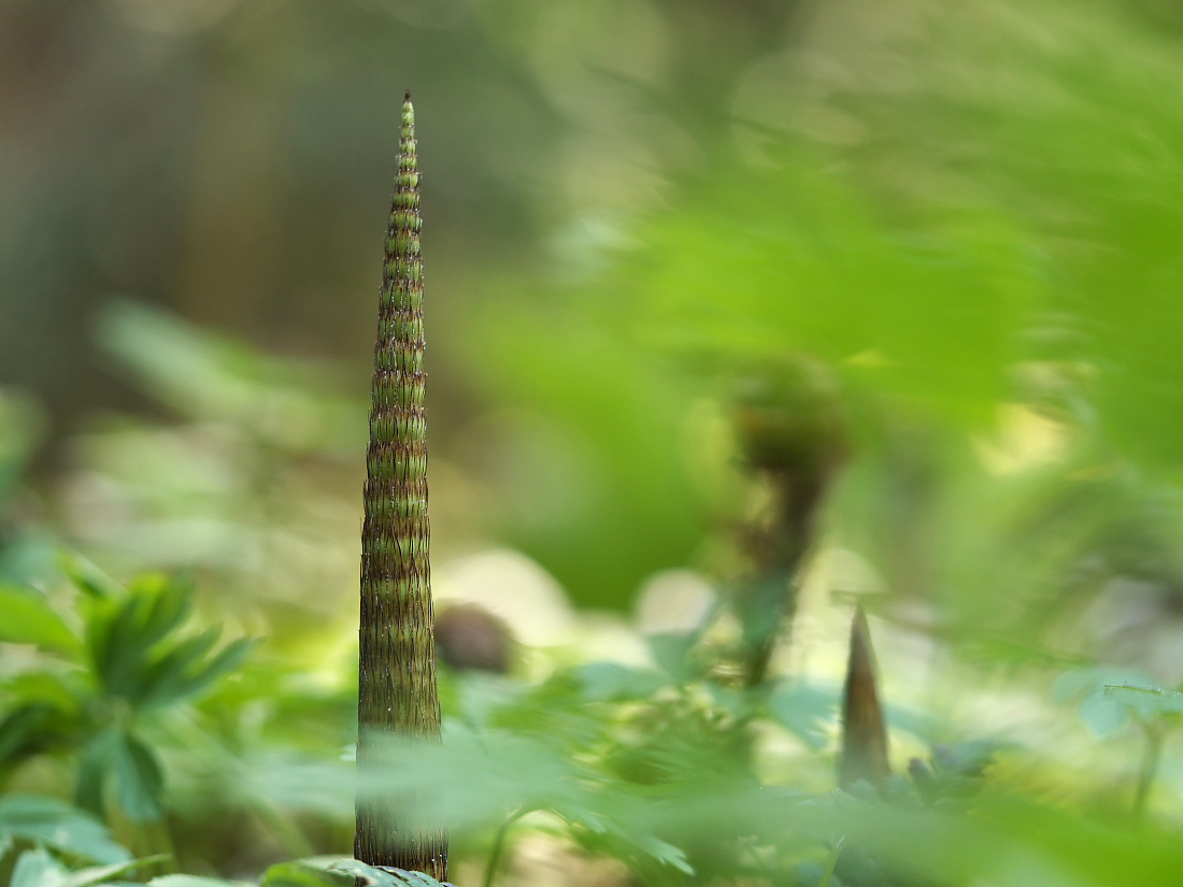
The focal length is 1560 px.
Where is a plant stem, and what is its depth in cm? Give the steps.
Pixel: (1148, 767)
Opposite edges: (1137, 818), (1156, 721)
Span in pixels = sqrt((1156 - 1137)**2 + (818 - 721)**2) = 99 px
Actual span ~ 2.7 cm
Depth = focal length * actual span / span in pixels = 1560 * 2.7 / 99 = 42.5 cm
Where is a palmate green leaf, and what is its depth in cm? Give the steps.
Pixel: (134, 629)
Opposite edges: (99, 677), (172, 581)
Span in pixels = sqrt((172 - 99)**2 + (677 - 581)**2) = 121 px
Actual span ~ 3.7 cm
Depth = focal length * actual span / span in pixels = 1560 * 3.7 / 121 = 47.7 cm
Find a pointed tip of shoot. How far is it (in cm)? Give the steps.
Pixel: (863, 712)
Opposite edges: (860, 605), (863, 778)
Span in pixels = sqrt((863 - 860)**2 + (778 - 605)**2) = 173 px
Actual span ~ 4.4 cm
Depth = focal length * actual span / span in pixels = 1560 * 4.4 / 173 = 39.7 cm
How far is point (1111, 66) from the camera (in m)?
0.385
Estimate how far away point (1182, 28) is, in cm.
41.4
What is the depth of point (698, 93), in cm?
47.2
